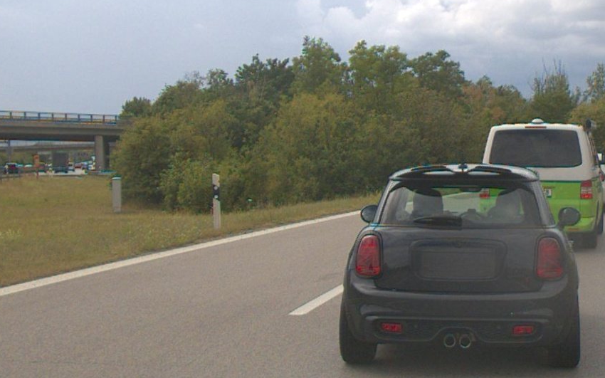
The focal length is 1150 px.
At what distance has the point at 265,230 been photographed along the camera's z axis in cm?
2251

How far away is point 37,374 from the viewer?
824 cm

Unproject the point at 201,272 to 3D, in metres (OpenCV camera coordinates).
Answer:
(-1.28, 1.01, 14.99)

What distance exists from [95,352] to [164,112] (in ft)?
159

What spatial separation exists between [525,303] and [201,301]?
510 centimetres

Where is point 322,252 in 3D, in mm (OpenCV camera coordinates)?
(314, 930, 17837)

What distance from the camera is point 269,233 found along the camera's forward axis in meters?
21.7

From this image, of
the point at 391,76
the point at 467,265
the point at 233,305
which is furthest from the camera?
the point at 391,76

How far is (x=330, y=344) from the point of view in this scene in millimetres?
9169

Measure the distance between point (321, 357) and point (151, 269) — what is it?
7025 mm

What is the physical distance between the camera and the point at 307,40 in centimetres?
6263

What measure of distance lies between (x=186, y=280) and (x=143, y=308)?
261cm

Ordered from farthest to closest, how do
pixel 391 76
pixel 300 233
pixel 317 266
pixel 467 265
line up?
pixel 391 76 → pixel 300 233 → pixel 317 266 → pixel 467 265

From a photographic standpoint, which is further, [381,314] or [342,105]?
[342,105]

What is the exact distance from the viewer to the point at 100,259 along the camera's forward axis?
16.6m

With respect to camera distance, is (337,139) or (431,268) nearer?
(431,268)

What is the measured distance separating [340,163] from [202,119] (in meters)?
12.9

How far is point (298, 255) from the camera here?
17.3 metres

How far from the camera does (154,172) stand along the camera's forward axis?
50.1 m

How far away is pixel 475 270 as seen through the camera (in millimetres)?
7755

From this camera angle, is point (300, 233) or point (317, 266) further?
point (300, 233)

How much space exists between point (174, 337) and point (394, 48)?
54767mm

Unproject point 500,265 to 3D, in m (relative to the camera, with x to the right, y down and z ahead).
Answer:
(1.34, 0.50, 7.74)
